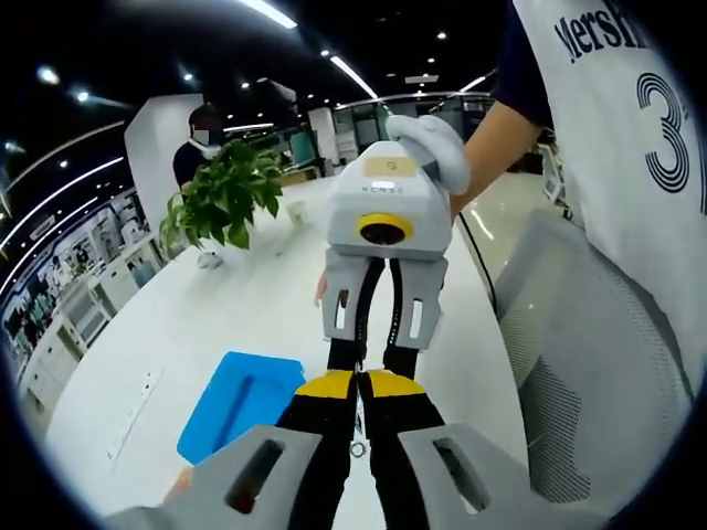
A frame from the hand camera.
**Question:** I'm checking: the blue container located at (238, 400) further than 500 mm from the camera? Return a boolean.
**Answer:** false

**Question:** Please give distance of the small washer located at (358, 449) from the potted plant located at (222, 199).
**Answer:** approximately 522 mm

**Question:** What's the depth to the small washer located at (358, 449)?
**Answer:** approximately 186 mm

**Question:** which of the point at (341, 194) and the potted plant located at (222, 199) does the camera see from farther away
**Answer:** the potted plant located at (222, 199)

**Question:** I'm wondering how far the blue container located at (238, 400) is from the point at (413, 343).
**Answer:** approximately 263 mm

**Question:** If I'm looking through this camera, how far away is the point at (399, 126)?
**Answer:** approximately 118 mm

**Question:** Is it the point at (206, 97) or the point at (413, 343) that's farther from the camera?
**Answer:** the point at (206, 97)

